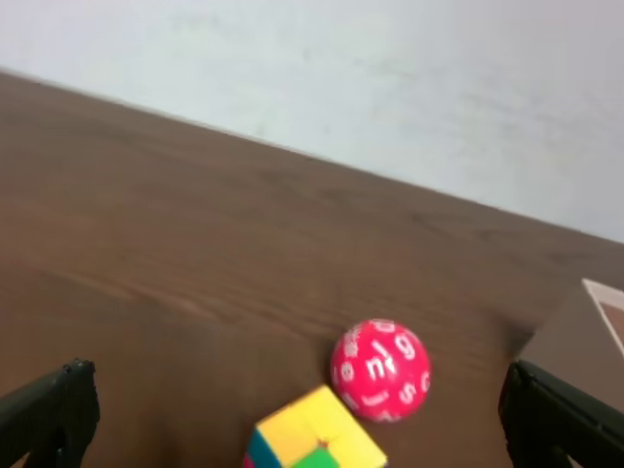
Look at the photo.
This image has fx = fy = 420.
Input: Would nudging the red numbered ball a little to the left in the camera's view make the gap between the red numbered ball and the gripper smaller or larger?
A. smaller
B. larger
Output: A.
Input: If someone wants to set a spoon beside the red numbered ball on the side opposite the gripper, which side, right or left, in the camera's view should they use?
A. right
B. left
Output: A.
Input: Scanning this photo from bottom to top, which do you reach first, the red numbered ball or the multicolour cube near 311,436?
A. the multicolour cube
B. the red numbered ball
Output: A.
